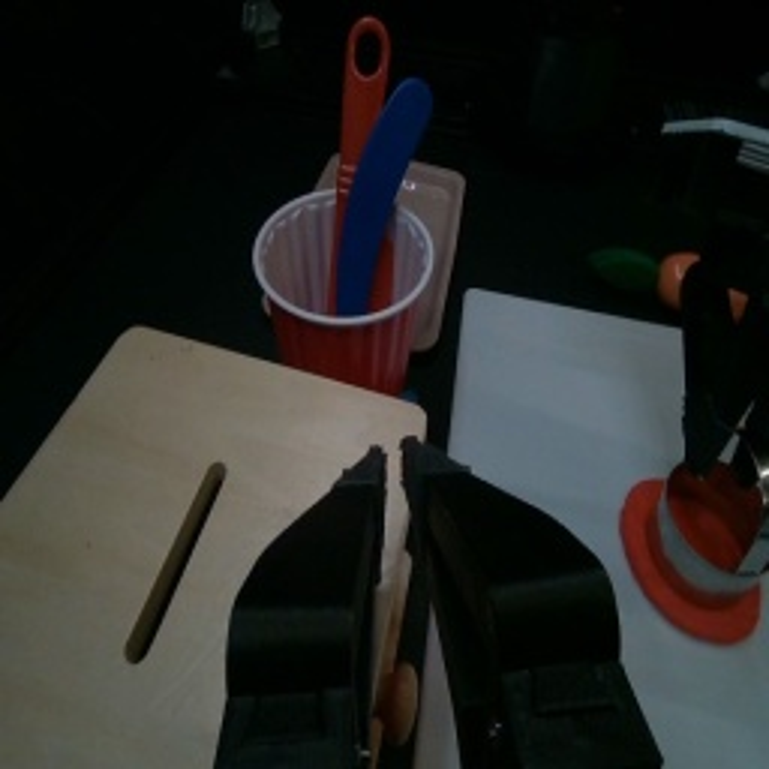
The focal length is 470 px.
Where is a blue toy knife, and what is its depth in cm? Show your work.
Location: (392, 181)
Endpoints: (354, 187), (393, 200)
Size in pixels = √((393 - 354)² + (200 - 187)²) = 41 px
Actual size ≈ 2.4 cm
Depth = focal length · actual size / size in pixels = 470 · 2.4 / 41 = 27.5 cm
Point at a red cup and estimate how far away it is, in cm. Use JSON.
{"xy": [349, 352], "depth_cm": 23.3}
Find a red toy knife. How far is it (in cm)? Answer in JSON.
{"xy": [361, 91], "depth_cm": 25.9}
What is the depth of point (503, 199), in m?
0.46
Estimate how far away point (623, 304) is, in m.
0.38
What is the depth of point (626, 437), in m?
0.32
